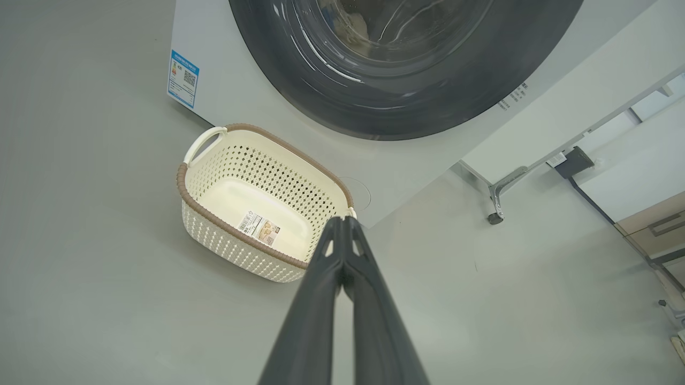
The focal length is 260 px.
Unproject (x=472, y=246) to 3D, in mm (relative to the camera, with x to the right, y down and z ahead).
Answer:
(460, 215, 921)

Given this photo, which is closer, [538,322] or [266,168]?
[266,168]

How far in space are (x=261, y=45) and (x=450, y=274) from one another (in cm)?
75.3

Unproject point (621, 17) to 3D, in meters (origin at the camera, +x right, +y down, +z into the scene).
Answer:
(0.334, -0.204, 0.287)

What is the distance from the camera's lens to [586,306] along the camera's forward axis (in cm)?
114.7

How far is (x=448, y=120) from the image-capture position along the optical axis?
0.394 m

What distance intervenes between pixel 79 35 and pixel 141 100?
225 mm

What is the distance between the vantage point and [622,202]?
8.709 ft

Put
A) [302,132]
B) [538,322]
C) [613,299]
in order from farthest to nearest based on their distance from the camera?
1. [613,299]
2. [538,322]
3. [302,132]

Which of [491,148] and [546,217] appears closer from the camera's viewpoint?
[491,148]

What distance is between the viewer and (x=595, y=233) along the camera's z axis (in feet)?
6.696

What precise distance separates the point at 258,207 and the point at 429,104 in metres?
0.383

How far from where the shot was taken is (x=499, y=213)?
1093mm

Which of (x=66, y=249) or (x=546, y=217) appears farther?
(x=546, y=217)

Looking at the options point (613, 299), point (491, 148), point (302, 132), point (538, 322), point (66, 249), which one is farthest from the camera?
point (613, 299)

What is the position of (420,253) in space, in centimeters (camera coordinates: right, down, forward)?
(22.3, 19.4, 74.9)

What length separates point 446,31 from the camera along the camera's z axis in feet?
1.185

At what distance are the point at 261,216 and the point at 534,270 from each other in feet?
3.769

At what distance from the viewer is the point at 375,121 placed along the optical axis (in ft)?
1.406

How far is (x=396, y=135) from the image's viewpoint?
430 mm

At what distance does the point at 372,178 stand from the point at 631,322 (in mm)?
1912

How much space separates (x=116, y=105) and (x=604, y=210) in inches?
160.04

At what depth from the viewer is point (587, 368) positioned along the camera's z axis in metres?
0.854
